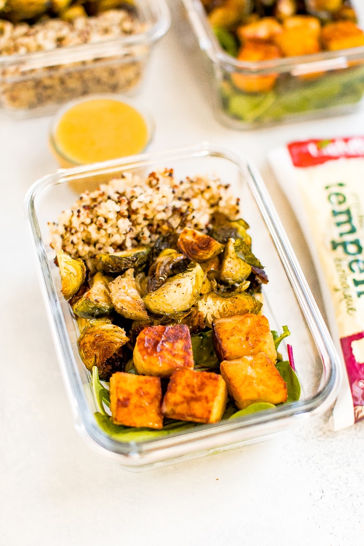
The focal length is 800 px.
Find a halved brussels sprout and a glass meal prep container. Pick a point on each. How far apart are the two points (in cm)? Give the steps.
Halved brussels sprout: at (226, 306), depth ≈ 48.3 cm
Glass meal prep container: at (275, 307), depth ≈ 51.8 cm
Difference in the image plane ≈ 3.4 cm
Depth difference = 51.8 - 48.3 = 3.5 cm
Straight-line distance = sqrt(difference in the image plane^2 + depth difference^2) = sqrt(3.4^2 + 3.5^2) = 4.9 cm
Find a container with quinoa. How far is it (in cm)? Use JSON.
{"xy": [175, 306], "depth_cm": 47.1}
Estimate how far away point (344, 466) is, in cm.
50.5
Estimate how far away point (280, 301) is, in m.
0.51
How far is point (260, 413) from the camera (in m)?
0.44
